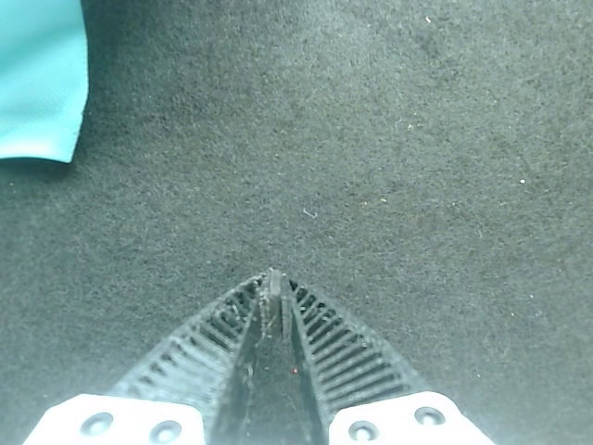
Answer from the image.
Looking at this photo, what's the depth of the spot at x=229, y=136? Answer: Approximately 0.157 meters.
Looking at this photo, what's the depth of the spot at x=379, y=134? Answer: Approximately 0.152 meters.
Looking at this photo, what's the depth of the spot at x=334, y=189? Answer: Approximately 0.154 meters.
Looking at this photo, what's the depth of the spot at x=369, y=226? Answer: Approximately 0.153 meters.
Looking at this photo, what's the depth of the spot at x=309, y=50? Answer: Approximately 0.156 meters.
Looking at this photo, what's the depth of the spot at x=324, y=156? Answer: Approximately 0.153 meters.
